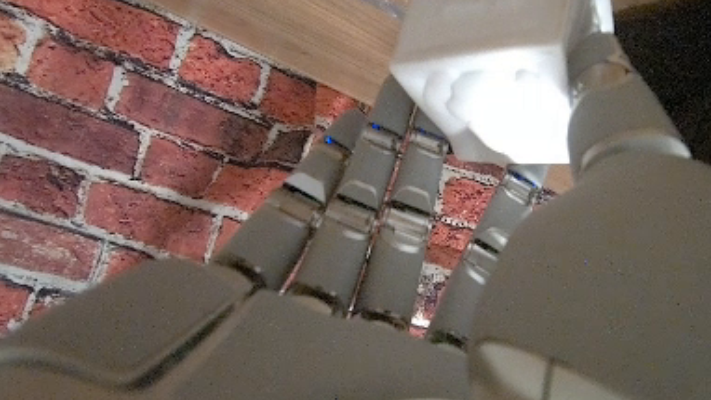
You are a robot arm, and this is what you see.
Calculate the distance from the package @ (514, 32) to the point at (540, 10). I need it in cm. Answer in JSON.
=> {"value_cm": 0.8}
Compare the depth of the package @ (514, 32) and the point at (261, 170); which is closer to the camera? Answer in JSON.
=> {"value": "package @ (514, 32)"}
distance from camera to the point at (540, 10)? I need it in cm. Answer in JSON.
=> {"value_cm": 9.6}
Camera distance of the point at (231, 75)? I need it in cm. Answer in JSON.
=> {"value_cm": 59.2}
